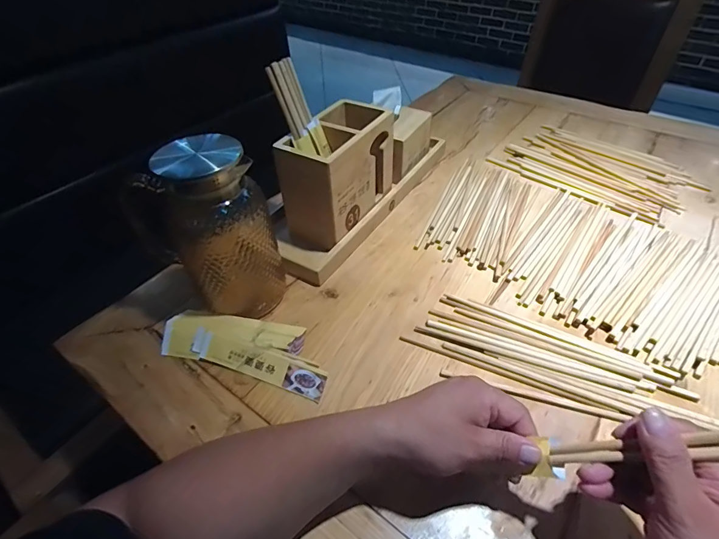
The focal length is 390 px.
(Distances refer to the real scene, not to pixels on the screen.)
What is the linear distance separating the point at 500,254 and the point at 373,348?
23.8cm

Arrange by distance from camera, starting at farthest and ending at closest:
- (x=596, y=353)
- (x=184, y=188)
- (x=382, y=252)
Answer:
1. (x=382, y=252)
2. (x=596, y=353)
3. (x=184, y=188)

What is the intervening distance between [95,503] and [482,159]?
743mm

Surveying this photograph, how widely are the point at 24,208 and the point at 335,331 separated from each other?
0.740 meters

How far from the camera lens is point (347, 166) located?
0.506 meters

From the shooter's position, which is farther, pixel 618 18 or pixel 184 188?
pixel 618 18

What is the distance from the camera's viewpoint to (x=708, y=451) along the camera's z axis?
0.806 feet

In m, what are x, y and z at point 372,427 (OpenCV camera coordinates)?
(0.010, 0.122, 0.304)

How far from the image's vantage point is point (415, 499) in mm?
353

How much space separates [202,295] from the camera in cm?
52.7

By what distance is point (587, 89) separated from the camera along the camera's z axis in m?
1.403

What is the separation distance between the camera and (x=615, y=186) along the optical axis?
67.2 centimetres

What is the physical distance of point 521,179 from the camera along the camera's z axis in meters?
0.703

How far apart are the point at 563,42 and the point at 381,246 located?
48.52 inches

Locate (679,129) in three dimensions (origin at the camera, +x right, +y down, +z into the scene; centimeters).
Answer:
(68.7, -30.0, 84.6)

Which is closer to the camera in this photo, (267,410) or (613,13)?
(267,410)

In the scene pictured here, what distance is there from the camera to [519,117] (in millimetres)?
885

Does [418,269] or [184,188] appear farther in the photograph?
[418,269]

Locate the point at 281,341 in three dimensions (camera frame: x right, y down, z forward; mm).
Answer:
(-89, 82, 450)

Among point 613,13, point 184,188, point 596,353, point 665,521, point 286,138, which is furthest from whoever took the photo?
point 613,13

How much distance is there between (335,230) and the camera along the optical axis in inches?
21.27

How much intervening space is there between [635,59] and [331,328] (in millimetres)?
1457

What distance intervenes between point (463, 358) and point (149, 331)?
1.260 feet
